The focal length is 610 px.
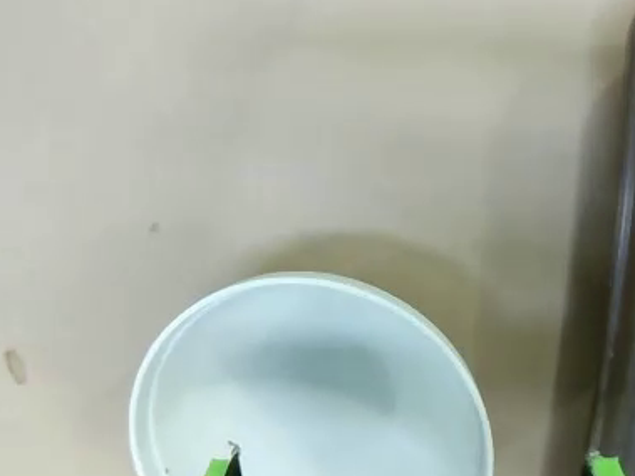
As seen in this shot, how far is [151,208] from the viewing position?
0.731 feet

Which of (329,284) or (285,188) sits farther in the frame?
(285,188)

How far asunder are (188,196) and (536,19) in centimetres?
13.6

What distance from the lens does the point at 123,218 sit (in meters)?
0.23

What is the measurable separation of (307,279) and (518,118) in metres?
0.09

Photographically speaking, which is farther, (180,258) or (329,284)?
(180,258)

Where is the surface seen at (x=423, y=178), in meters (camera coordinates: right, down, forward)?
(0.035, -0.020, 0.202)

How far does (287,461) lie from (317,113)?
131 millimetres

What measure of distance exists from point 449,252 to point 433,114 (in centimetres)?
4.7

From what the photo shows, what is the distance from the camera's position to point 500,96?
0.632 ft

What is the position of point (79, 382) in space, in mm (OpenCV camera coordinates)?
(-103, 59, 241)

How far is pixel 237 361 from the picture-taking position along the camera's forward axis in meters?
0.22

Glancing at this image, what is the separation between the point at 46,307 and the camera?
0.24 metres

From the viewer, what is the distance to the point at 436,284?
20.6 cm

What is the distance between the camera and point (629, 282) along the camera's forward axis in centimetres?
18.8

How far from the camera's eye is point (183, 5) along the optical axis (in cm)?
21.0
